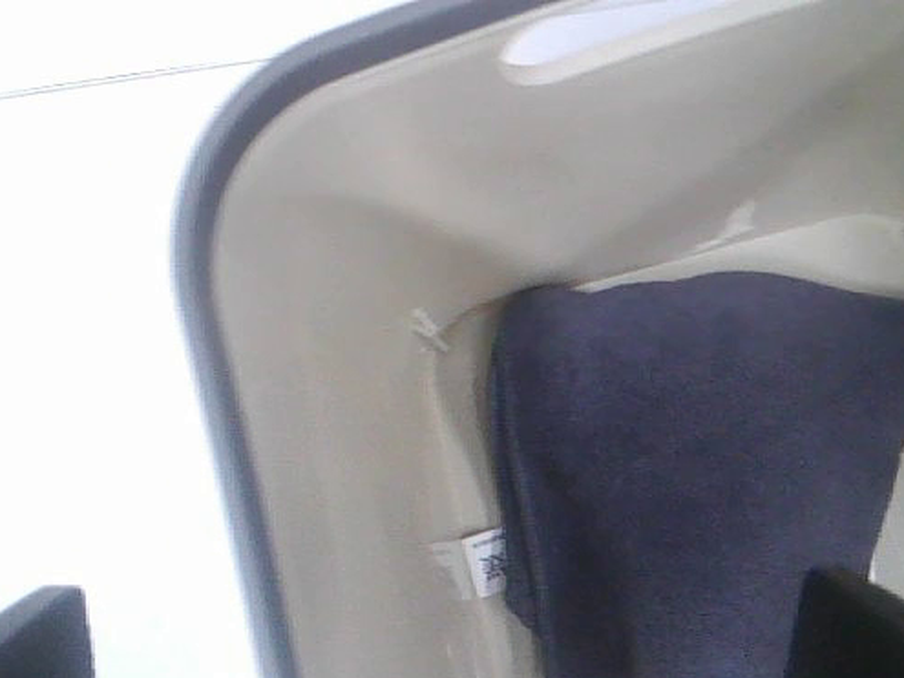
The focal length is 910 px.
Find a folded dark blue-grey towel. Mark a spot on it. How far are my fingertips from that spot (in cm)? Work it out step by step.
Where the fingertips would meet: pixel (434, 644), depth ≈ 12.0 cm
Folded dark blue-grey towel: pixel (707, 485), depth ≈ 33.4 cm
Ahead = object depth − fingertip depth = 33.4 − 12.0 = 21.4 cm
Right of the fingertips ≈ 10.0 cm
Down from the fingertips ≈ -0.3 cm
Distance = √(ahead² + right² + down²) = √(21.4² + 10.0² + (-0.3)²) = 23.6 cm
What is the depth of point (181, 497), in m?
0.39
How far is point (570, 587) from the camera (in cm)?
34.2
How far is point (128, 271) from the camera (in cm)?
39.7
